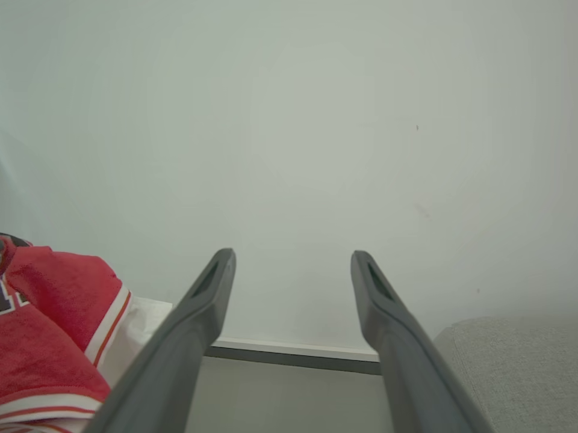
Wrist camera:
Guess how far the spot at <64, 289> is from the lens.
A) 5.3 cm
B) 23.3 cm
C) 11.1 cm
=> B)
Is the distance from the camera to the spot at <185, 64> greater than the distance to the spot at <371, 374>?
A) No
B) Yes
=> A)
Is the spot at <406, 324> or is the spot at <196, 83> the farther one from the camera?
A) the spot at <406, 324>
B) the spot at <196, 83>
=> B)
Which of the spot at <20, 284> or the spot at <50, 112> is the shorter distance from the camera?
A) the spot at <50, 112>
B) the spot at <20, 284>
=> B)
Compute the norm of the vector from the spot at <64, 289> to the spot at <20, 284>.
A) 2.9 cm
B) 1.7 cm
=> A)
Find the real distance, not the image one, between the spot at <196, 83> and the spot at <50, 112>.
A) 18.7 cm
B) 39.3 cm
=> B)
